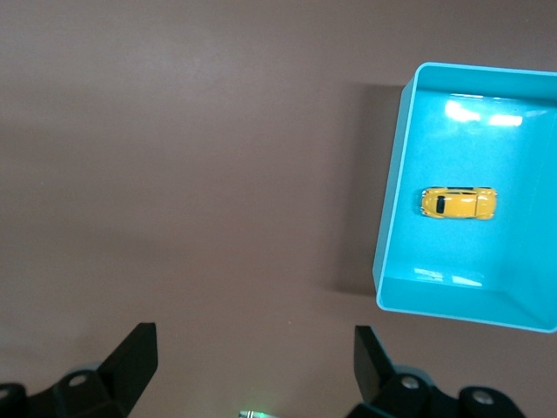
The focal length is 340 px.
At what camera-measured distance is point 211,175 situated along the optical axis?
21.61 inches

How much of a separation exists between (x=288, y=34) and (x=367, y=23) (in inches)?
4.54

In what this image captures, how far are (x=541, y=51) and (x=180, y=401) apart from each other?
0.824 m

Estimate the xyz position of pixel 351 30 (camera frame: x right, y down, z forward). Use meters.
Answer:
(0.103, -0.261, 0.487)

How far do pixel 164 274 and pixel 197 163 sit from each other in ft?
0.675

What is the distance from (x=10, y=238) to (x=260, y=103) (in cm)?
52.0

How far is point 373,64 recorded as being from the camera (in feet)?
1.614

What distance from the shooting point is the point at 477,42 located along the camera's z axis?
18.59 inches

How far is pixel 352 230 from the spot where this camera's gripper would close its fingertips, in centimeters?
39.8

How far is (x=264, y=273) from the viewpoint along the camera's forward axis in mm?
570

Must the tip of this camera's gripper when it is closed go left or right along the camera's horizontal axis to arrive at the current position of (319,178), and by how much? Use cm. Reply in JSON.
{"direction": "right", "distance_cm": 7.3}

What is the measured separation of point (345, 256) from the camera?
0.550 meters

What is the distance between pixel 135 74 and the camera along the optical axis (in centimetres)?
53.2

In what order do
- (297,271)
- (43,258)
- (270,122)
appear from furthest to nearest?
(43,258), (297,271), (270,122)

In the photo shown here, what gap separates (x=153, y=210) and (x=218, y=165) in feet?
0.455

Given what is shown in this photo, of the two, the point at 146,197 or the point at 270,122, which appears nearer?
the point at 270,122

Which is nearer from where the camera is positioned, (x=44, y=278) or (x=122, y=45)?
(x=122, y=45)

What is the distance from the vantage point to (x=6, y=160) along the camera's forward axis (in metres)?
0.583

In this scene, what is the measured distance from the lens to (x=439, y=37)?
1.562 feet

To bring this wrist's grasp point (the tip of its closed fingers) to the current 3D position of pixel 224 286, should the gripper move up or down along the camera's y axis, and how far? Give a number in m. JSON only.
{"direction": "down", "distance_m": 0.071}

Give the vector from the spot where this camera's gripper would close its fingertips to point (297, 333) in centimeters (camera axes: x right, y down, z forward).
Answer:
(4.0, 15.5, 42.1)

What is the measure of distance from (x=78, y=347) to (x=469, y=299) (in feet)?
2.278

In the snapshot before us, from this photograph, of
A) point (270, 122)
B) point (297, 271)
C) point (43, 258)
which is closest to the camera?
point (270, 122)

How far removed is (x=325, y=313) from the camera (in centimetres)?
57.2

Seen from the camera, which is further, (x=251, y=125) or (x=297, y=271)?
(x=297, y=271)

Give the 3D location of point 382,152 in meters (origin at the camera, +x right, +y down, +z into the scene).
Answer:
(0.156, -0.088, 0.514)

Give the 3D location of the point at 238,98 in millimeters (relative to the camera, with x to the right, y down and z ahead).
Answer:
(-66, -173, 522)
